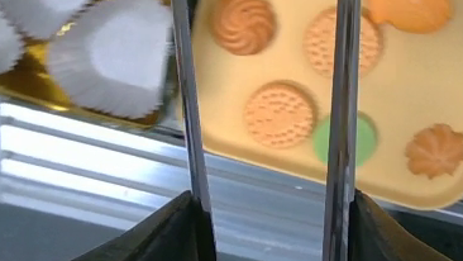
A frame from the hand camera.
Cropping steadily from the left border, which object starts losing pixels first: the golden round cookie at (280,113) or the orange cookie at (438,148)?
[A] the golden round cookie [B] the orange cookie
[A] the golden round cookie

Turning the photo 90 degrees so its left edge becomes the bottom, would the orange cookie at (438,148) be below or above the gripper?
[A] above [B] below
[A] above

